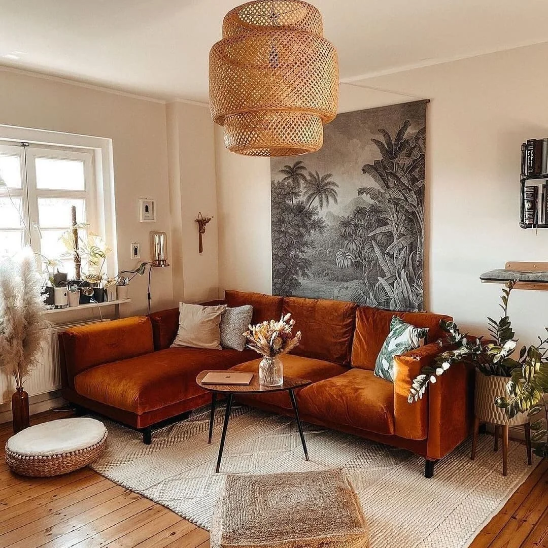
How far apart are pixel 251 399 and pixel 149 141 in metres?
2.47

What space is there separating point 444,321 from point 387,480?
3.45ft

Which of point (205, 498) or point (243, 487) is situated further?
point (205, 498)

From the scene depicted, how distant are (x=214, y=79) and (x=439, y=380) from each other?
1941mm

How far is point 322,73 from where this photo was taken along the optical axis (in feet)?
6.66

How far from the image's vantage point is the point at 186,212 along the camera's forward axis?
4.86m

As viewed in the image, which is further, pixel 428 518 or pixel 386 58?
pixel 386 58

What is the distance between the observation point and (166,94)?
14.9 ft

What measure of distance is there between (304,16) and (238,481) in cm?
202

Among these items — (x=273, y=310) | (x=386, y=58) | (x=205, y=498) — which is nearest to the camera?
(x=205, y=498)

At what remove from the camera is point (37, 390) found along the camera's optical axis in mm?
3932

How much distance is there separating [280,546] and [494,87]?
3.05 metres

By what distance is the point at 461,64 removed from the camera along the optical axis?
358cm

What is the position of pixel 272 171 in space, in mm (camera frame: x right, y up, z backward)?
(-16, 911, -4660)

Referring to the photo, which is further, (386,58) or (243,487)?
(386,58)

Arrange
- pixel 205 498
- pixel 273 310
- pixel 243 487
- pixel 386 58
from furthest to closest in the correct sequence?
pixel 273 310
pixel 386 58
pixel 205 498
pixel 243 487

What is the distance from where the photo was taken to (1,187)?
12.7 feet

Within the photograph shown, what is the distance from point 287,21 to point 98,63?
2.12 metres

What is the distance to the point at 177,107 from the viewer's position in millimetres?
4723

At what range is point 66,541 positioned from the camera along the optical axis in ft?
8.02

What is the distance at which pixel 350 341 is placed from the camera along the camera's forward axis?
4.00 meters

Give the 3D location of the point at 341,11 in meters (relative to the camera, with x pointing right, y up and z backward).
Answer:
(0.36, 1.39, -2.77)

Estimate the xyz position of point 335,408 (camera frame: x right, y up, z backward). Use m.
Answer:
(0.38, -0.83, -3.23)
